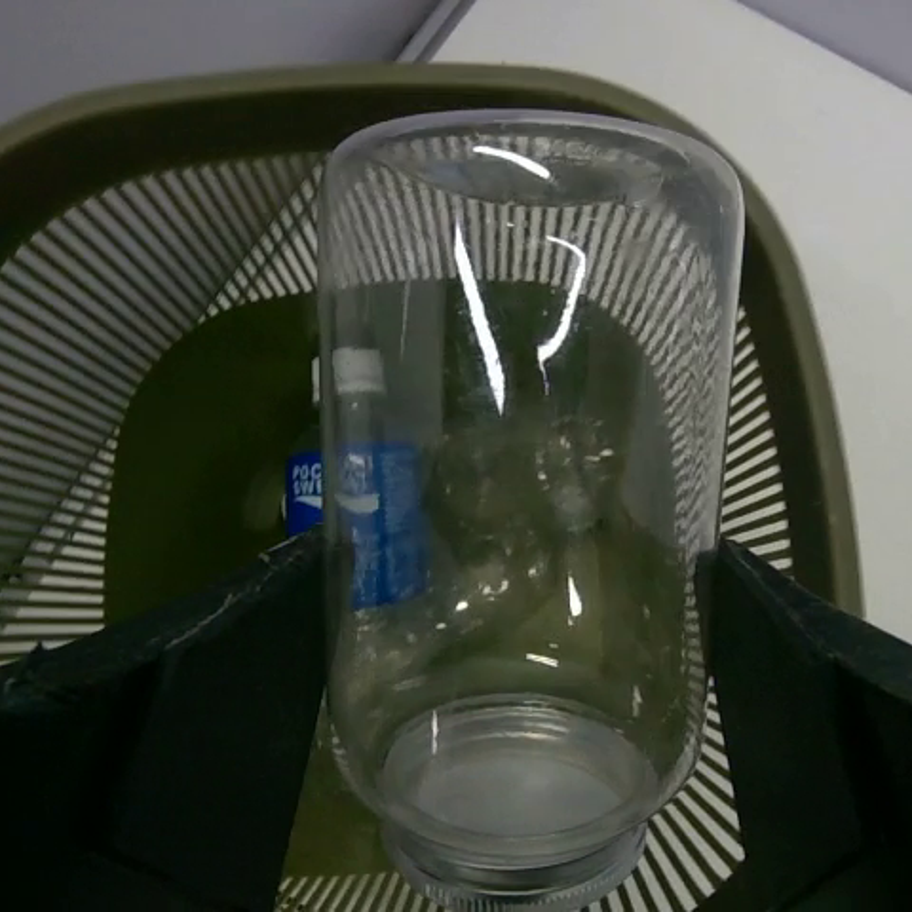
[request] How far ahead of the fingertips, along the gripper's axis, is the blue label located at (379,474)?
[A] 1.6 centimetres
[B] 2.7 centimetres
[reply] A
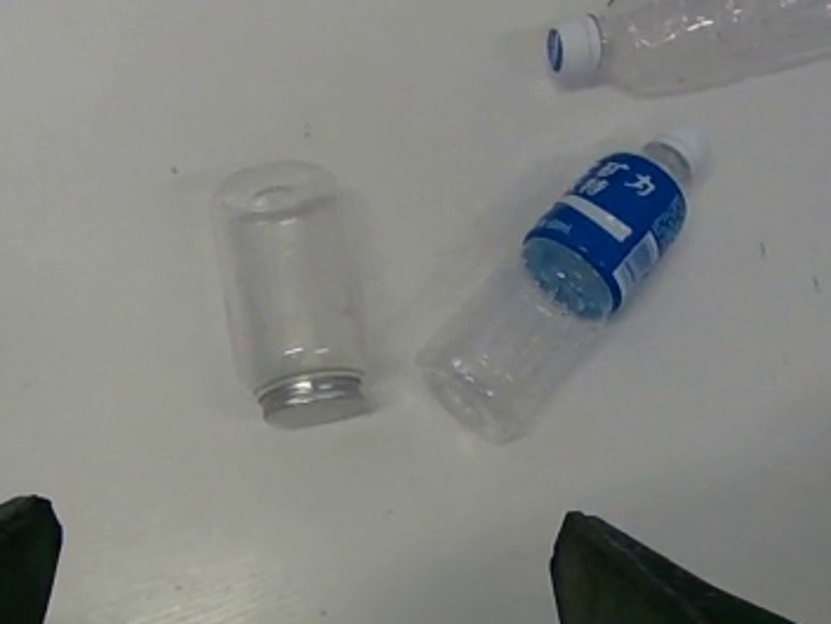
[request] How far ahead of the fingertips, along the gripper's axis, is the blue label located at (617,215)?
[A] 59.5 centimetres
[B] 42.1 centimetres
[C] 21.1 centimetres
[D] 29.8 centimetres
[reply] D
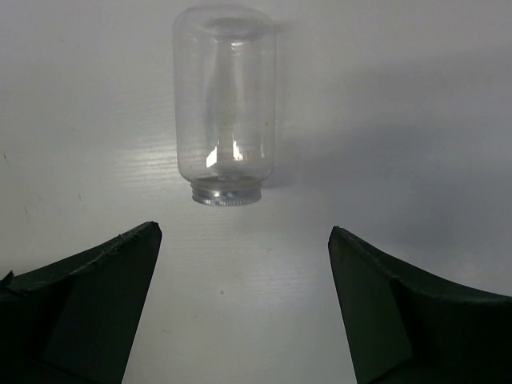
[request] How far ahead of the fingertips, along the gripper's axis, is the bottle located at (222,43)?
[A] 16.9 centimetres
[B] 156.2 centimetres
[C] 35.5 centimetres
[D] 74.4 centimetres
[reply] A
